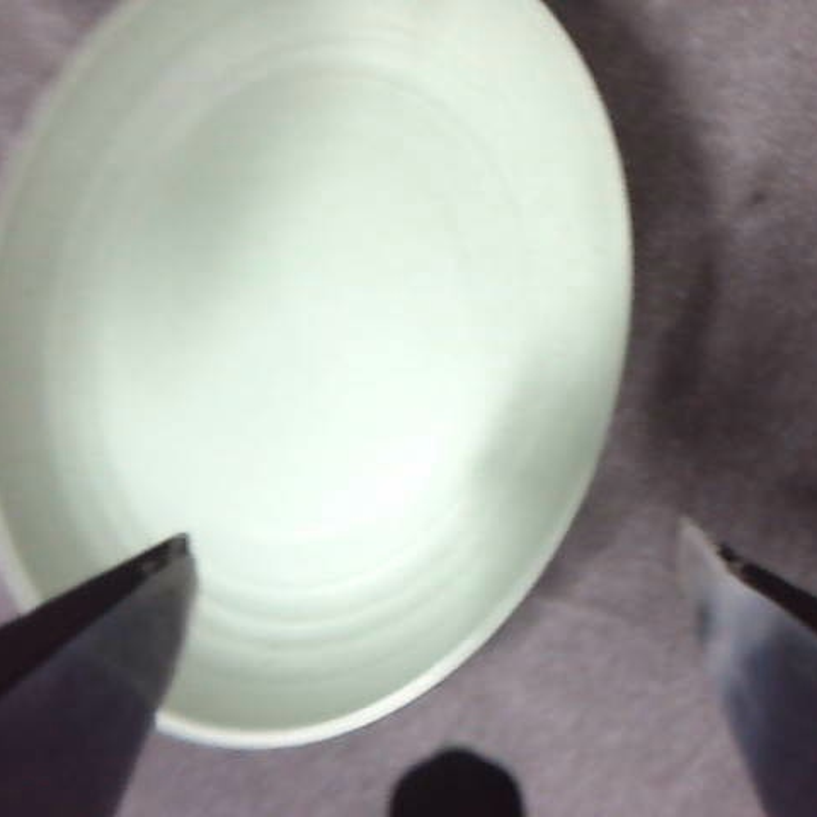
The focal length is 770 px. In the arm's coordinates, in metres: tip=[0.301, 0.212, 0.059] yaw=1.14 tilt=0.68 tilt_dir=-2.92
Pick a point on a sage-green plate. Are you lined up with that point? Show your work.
Sage-green plate: pixel (303, 293)
Spot straight below the gripper: (504, 549)
Offset right in the picture ~ -0.061 m
Offset up in the picture ~ 0.065 m
Picture right, in the arm's axes = (cos(yaw), sin(yaw)) = (cos(1.14), sin(1.14)) = (0.418, 0.909)
Picture up, in the arm's axes = (-sin(yaw), cos(yaw)) = (-0.909, 0.418)
Move = offset right * picture right + offset up * picture up = -0.061 * (0.418, 0.909) + 0.065 * (-0.909, 0.418) = (-0.085, -0.028) m
Target = tip + move = (0.301, 0.212) + (-0.085, -0.028) = (0.216, 0.184) m
Distance to move = sqrt((-0.085)**2 + (-0.028)**2) = 0.089 m
Lined up (within 0.02 m)? 0.089 >= 0.02, so no
